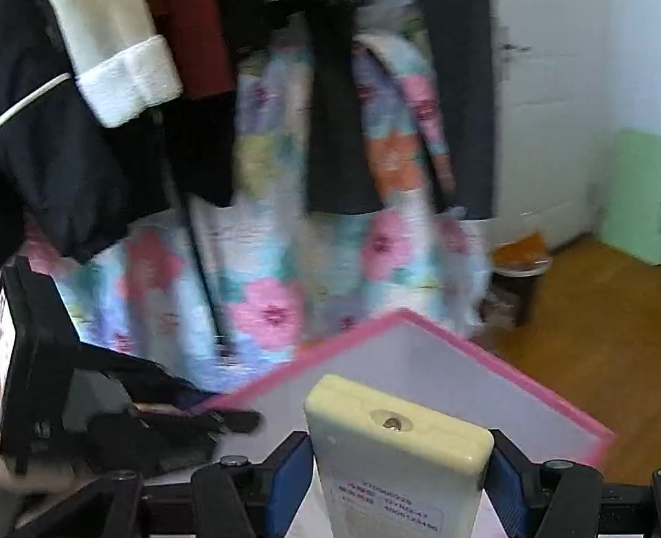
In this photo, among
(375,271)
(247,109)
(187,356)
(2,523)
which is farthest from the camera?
(375,271)

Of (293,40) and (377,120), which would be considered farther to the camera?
(377,120)

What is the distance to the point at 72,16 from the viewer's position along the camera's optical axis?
446 mm

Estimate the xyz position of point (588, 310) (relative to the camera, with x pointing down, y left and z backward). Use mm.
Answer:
(144, -992, -1813)

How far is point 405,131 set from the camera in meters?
1.116

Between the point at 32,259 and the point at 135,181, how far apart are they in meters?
0.316

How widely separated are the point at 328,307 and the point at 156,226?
1.426ft

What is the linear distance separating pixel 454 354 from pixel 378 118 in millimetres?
794

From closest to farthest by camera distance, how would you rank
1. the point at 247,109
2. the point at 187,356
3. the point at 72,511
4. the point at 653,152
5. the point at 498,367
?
1. the point at 72,511
2. the point at 498,367
3. the point at 247,109
4. the point at 187,356
5. the point at 653,152

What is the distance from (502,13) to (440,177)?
2.785ft

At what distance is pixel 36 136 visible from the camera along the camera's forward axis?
1.636ft

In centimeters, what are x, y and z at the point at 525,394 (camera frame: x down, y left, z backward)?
(8.6, -13.5, -33.4)

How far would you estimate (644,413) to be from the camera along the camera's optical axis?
131.3 centimetres

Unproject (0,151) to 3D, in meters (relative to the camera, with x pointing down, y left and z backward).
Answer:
(-0.143, 0.378, -0.490)

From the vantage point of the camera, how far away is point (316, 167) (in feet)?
3.366

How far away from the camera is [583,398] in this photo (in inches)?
55.46

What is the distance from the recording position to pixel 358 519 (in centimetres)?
13.3

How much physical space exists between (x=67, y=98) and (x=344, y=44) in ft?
2.058

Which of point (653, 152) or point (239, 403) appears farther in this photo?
point (653, 152)

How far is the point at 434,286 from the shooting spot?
122.8 centimetres

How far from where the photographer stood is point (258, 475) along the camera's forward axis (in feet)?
0.341

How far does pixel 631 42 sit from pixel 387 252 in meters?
1.660

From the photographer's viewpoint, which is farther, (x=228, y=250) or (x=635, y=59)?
(x=635, y=59)
